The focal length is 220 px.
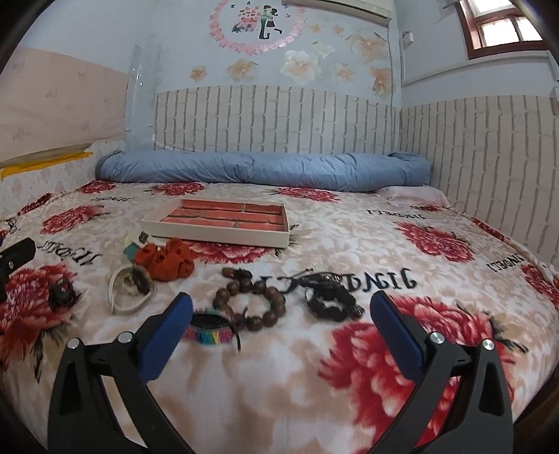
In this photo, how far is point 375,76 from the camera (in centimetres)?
119.2

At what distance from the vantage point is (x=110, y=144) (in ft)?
3.408

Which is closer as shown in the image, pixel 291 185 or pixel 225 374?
pixel 225 374

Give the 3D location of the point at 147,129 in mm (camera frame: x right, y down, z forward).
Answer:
(-987, -746, 1260)

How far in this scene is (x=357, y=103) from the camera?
1.282 metres

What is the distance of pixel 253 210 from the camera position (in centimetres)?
64.5

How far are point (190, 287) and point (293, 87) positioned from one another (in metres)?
1.437

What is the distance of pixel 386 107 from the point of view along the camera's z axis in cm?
128.5

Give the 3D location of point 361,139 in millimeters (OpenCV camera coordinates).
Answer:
(584, -646, 1385)

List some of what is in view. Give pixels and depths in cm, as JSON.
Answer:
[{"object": "shallow tray", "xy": [216, 235], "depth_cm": 42.4}, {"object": "white-strap watch", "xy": [131, 286], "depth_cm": 24.6}, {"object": "rolled blue duvet", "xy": [265, 169], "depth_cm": 102.4}]

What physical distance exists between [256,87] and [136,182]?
98.0 centimetres

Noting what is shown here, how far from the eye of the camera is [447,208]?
2.897ft

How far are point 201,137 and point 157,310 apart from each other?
138.9 cm

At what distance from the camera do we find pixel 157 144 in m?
1.323

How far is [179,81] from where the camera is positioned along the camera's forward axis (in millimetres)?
1160

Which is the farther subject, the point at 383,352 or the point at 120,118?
the point at 120,118

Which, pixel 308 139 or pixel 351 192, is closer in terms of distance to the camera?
pixel 351 192

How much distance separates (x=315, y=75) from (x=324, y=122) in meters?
0.360
